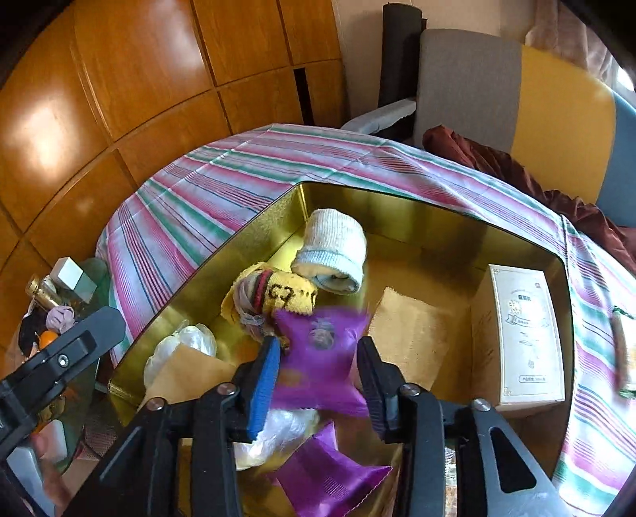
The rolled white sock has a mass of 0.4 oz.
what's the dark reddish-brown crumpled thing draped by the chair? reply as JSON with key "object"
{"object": "cloth"}
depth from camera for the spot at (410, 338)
137 mm
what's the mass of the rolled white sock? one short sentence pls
The rolled white sock has a mass of 0.4 oz.
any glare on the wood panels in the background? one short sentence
Yes, there's a bright glare spot on the glossy wood panels at the left.
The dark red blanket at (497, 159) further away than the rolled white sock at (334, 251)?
yep
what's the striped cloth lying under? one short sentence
The striped cloth is under the gold tray.
